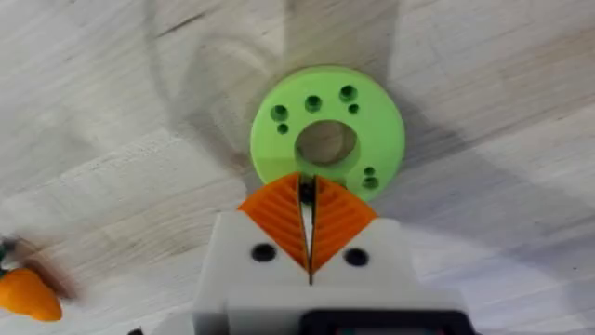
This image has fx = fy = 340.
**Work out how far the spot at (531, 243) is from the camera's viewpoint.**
about 9.7 in

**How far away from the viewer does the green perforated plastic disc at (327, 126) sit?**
about 8.1 in

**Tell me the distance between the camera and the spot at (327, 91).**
about 7.0 in

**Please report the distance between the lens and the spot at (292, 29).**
about 7.2 in

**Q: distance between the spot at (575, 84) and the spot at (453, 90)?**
about 2.7 in

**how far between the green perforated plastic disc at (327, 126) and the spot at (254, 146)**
about 1.8 in

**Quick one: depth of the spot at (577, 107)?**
about 7.8 in

